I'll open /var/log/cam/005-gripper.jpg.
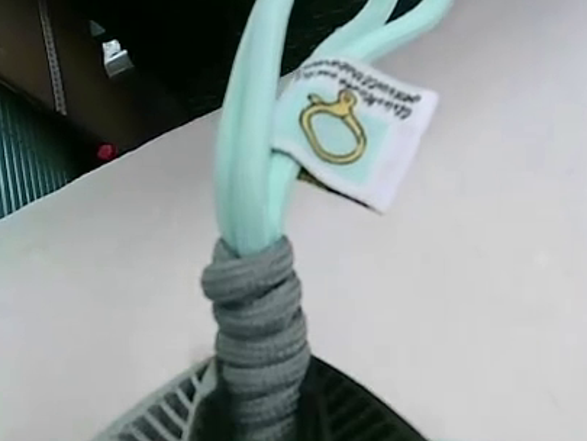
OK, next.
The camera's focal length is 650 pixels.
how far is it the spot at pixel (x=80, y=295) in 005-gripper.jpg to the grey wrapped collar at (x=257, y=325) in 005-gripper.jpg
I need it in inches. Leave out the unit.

12.9

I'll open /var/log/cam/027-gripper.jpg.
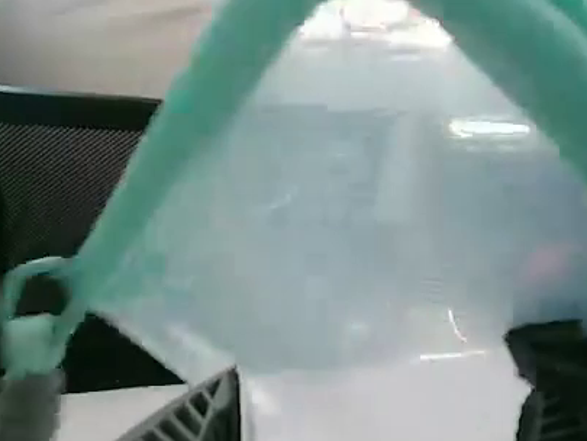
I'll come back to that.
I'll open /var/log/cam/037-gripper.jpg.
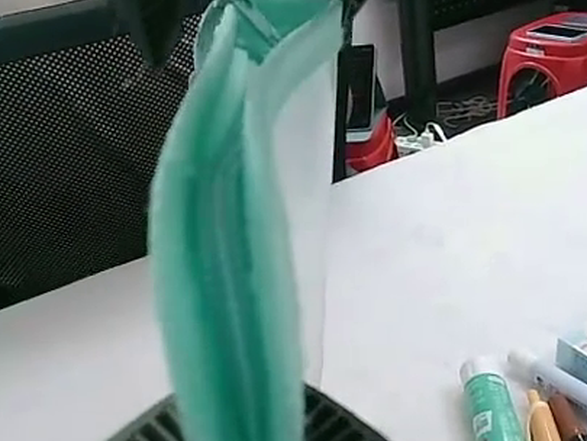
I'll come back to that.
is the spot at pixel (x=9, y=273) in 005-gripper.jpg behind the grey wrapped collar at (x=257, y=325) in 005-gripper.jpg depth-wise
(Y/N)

Y.

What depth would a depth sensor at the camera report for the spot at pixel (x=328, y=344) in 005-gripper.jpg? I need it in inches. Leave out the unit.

13.8

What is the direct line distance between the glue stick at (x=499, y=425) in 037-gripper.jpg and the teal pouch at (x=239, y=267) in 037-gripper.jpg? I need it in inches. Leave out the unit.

8.2

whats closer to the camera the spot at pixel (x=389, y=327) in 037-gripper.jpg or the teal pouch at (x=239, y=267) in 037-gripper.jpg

teal pouch at (x=239, y=267) in 037-gripper.jpg

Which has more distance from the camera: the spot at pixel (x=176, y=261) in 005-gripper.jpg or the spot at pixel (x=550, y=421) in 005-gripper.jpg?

spot at pixel (x=176, y=261) in 005-gripper.jpg

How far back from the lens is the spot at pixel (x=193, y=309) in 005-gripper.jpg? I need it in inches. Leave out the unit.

15.0

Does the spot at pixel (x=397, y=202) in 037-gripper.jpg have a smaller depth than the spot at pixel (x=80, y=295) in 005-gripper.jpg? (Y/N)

N.

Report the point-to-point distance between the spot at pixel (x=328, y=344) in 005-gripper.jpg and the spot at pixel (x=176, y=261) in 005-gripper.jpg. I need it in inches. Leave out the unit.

4.4

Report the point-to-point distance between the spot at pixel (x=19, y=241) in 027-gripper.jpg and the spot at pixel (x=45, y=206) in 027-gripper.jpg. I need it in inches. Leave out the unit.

2.0

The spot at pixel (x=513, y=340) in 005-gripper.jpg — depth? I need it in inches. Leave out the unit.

12.7

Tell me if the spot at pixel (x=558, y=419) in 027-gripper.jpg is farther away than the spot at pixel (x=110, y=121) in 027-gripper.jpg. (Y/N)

N.

